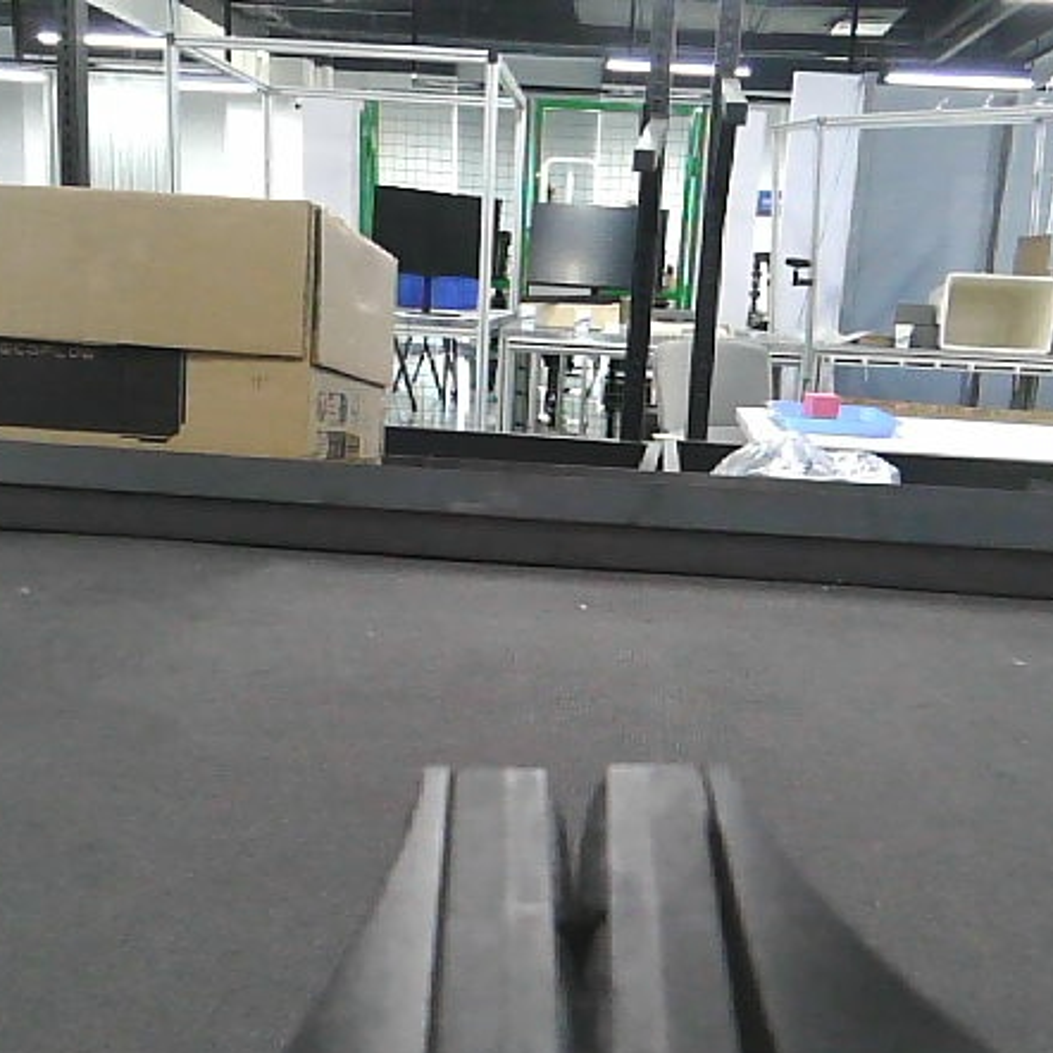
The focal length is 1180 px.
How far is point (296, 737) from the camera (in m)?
0.610
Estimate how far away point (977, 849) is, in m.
0.525
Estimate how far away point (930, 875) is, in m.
0.499
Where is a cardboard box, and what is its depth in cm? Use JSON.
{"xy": [232, 406], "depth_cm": 98.4}
